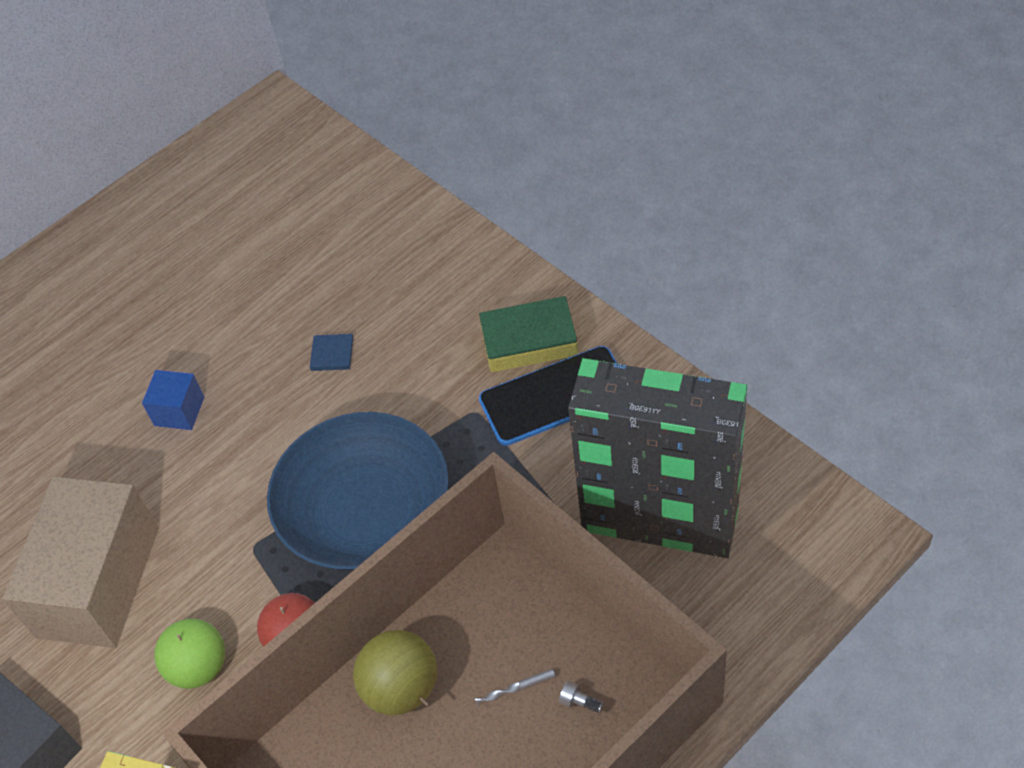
Please identify which of the box @ (658, 455) and the tile @ (331, 352) is nearest the camera.
Answer: The box.
Which has more distance from the camera: the surface at (392, 605) or the surface at (913, 218)?
Answer: The surface at (913, 218).
Identify the one closer to the camera: the surface at (862, 467) or the surface at (108, 547).
Answer: The surface at (108, 547).
Is the cube @ (173, 399) less than 9.4 ft away from where the picture was taken?
Answer: Yes.
What's nearer the camera in this picture, the surface at (376, 497) or the surface at (274, 18)?
Answer: The surface at (376, 497).
